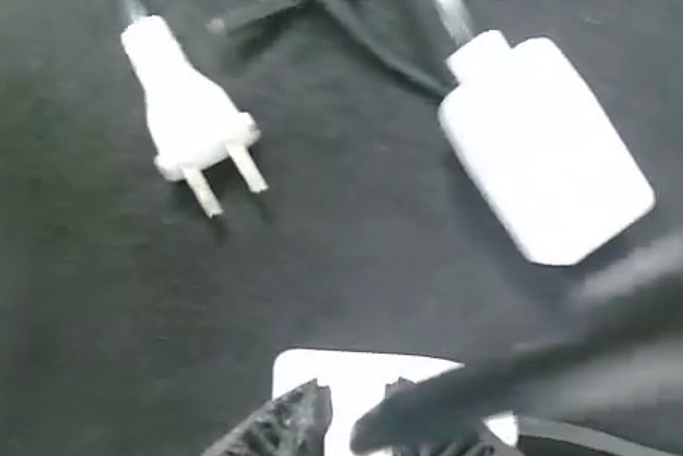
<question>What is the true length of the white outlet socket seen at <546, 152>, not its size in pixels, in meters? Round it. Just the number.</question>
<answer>0.06</answer>
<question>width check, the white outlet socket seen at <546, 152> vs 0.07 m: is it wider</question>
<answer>no</answer>
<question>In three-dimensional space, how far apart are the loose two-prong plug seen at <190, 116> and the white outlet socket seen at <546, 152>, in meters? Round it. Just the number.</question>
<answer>0.09</answer>
